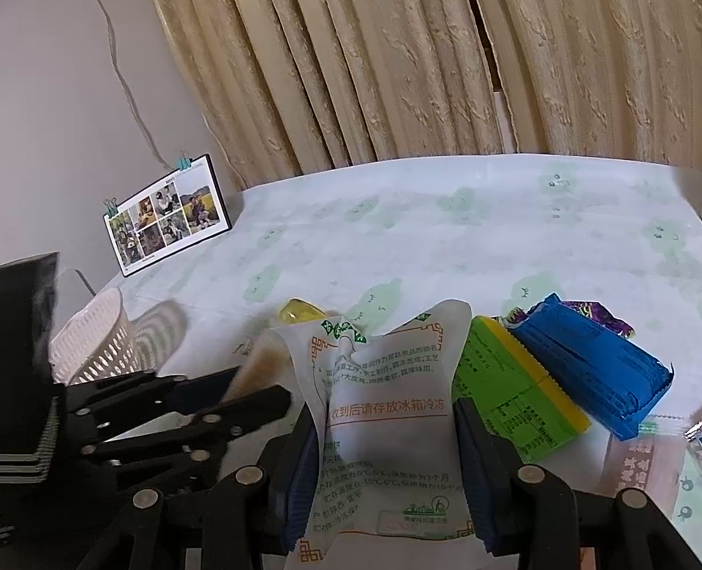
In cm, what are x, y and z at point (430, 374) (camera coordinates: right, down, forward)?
(2.5, 2.8, 11.0)

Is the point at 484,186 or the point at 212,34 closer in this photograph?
the point at 484,186

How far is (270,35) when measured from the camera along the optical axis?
84.4 cm

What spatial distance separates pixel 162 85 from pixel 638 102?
1.48 m

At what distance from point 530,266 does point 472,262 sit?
0.165 ft

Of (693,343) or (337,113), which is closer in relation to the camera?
(693,343)

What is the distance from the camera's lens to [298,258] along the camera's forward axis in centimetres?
40.5

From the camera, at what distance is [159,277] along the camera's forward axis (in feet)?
1.81

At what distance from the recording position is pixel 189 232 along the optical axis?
2.019 ft

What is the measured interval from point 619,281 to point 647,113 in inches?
24.72

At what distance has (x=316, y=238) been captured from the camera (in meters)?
0.43

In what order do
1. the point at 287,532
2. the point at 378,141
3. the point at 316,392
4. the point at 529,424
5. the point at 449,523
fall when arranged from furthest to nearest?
the point at 378,141, the point at 529,424, the point at 316,392, the point at 449,523, the point at 287,532

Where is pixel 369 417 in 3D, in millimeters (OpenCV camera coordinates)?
(5, 39, 101)

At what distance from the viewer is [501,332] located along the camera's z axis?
0.19 metres

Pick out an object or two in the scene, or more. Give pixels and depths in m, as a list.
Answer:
- green packet [509,391]: 0.157 m
- white pouch [386,414]: 0.101 m

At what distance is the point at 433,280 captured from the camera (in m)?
0.29

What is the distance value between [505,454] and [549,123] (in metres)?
0.78

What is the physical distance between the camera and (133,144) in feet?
3.45
